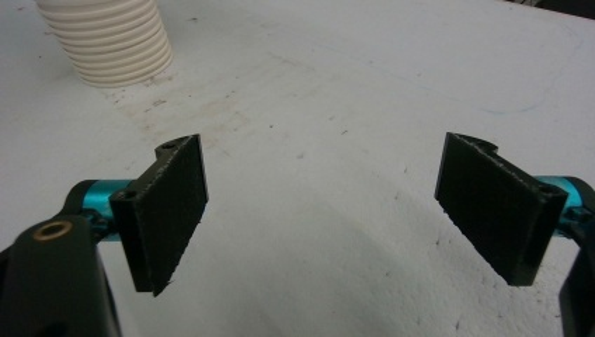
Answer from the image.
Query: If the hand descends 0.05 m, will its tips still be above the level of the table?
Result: no
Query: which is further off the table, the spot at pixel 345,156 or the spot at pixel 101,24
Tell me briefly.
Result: It's the spot at pixel 101,24.
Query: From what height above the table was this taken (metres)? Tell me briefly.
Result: The camera is at 0.118 m.
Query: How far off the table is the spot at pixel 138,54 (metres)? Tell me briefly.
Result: Its height is 0.019 m.
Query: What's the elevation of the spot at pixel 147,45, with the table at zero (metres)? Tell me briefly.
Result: It's 0.022 m up.
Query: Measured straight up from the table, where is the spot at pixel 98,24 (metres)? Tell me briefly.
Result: It's 0.044 m up.
